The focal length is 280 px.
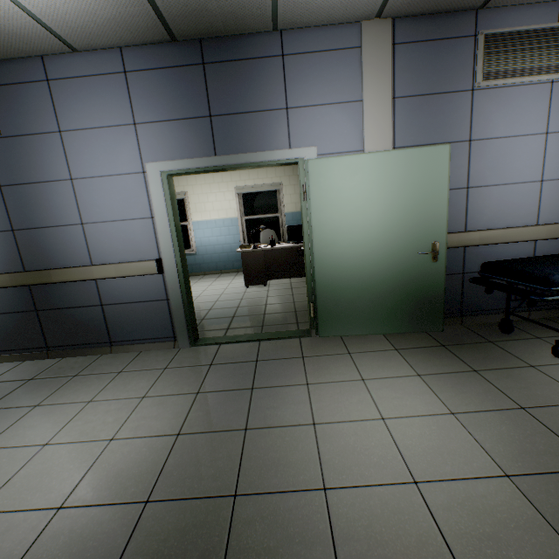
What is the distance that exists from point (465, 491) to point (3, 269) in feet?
15.8

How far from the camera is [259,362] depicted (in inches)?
117

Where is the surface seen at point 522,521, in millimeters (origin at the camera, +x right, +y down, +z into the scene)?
(1141, 1136, 1311)

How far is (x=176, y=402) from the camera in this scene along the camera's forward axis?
2443mm

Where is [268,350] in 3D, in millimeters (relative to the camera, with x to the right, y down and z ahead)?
(-126, 825, 3238)

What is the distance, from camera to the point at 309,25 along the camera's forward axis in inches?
108

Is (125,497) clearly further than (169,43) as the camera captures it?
No

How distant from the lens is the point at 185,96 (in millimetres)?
2926

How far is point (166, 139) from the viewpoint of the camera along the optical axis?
3016 millimetres

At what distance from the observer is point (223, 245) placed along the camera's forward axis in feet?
27.1

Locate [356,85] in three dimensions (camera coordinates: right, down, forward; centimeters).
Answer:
(80, -202, 290)

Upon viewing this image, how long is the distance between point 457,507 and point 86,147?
4.26m

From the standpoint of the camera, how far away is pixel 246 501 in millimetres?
1522

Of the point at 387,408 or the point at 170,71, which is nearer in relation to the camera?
the point at 387,408

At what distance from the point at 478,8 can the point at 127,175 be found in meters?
3.94

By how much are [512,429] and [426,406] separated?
1.64 ft

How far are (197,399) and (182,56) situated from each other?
11.0 feet

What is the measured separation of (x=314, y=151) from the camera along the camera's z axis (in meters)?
3.01

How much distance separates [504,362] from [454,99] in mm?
2685

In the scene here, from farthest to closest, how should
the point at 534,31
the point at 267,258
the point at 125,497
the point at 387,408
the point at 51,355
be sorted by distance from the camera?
the point at 267,258 > the point at 51,355 > the point at 534,31 > the point at 387,408 > the point at 125,497

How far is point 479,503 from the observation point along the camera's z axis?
4.61 ft

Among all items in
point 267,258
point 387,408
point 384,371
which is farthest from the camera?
point 267,258

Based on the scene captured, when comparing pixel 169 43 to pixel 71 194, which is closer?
pixel 169 43
